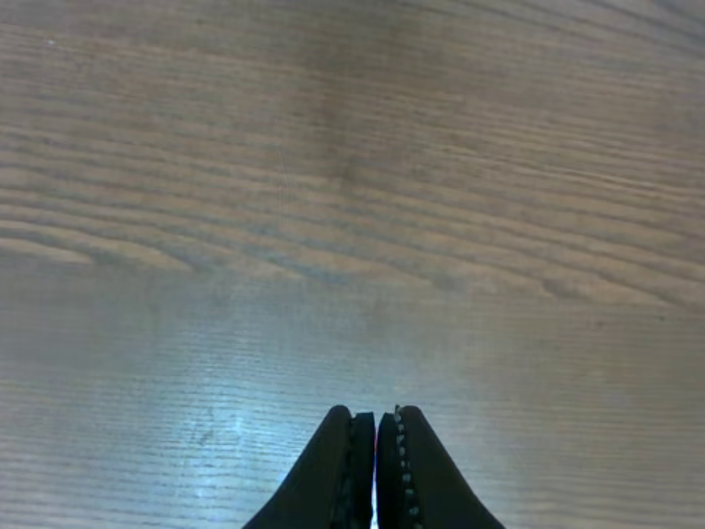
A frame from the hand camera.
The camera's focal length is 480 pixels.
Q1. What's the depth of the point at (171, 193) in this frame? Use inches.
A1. 12.3 in

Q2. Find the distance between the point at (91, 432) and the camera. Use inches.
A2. 12.1 in

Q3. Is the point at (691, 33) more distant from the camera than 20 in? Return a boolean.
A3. false

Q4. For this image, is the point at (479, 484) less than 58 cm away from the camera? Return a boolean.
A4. true

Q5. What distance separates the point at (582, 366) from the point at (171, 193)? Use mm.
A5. 309 mm

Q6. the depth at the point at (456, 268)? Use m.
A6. 0.330 m

